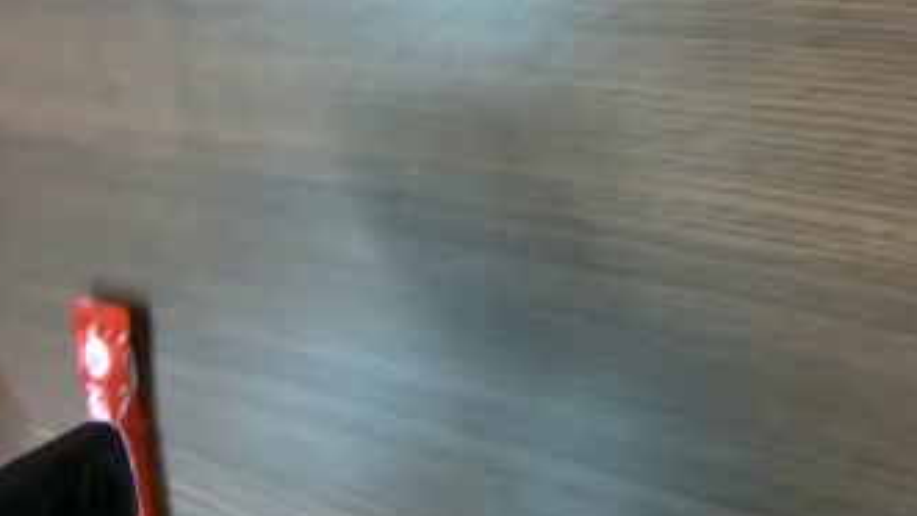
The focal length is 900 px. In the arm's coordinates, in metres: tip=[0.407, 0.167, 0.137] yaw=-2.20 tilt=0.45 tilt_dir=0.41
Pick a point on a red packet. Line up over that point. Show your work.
Red packet: pixel (103, 317)
Where the gripper would land: (792, 170)
Offset right in the image ≈ -0.252 m
Offset up in the image ≈ -0.083 m
Image right, in the arm's axes = (cos(yaw), sin(yaw)) = (cos(-2.20), sin(-2.20)) = (-0.589, -0.808)
Image up, in the arm's axes = (-sin(yaw), cos(yaw)) = (0.808, -0.589)
Move = offset right · image right + offset up · image up = -0.252 · (-0.589, -0.808) + (-0.083) · (0.808, -0.589) = (0.081, 0.253) m
Goal = tip + move = (0.407, 0.167) + (0.081, 0.253) = (0.488, 0.420) m
Distance to move = √(0.081² + 0.253²) = 0.266 m
Lined up before moving (within 0.02 m)? 0.266 ≥ 0.02, so no
